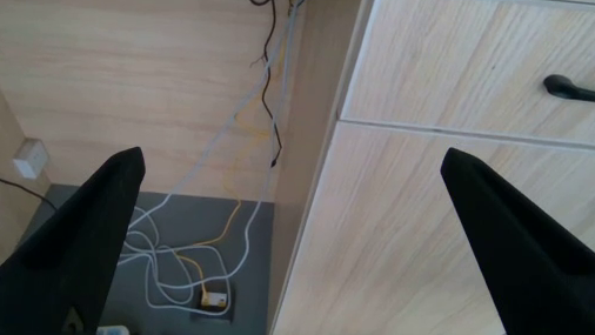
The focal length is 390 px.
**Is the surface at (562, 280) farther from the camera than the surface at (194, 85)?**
no

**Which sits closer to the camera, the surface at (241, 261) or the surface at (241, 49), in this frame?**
surface at (241, 49)

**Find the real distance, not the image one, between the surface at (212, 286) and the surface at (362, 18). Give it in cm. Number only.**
91.6

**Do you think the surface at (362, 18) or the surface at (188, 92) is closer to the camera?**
surface at (362, 18)

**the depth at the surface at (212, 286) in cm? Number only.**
106.6

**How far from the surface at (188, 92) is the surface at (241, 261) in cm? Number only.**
50.6

